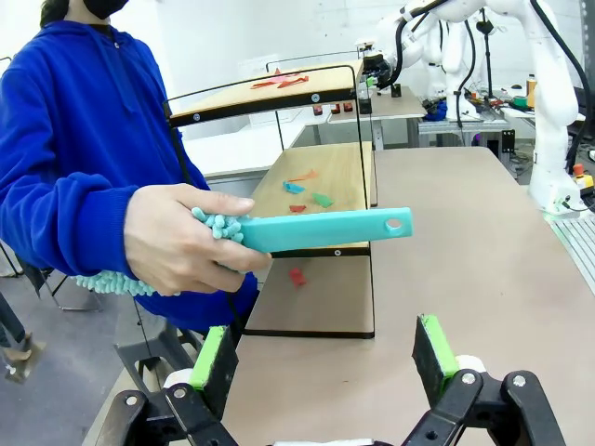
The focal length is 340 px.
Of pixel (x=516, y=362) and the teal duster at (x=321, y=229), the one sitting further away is pixel (x=516, y=362).
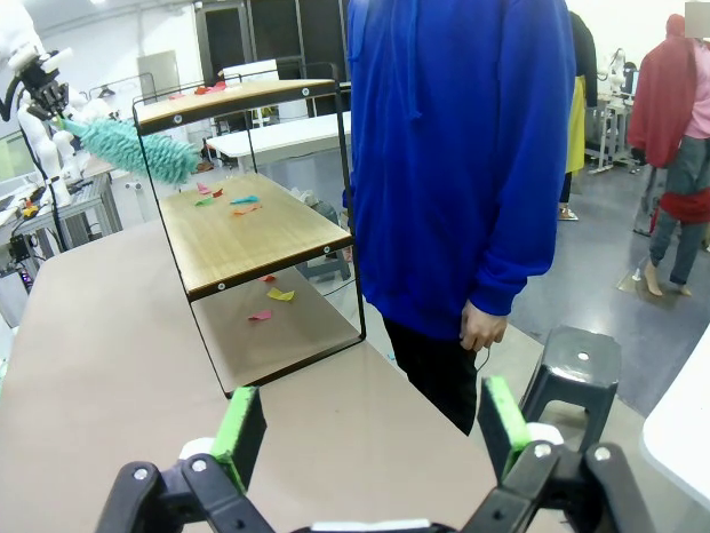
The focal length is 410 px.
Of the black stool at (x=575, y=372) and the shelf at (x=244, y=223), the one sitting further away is the black stool.
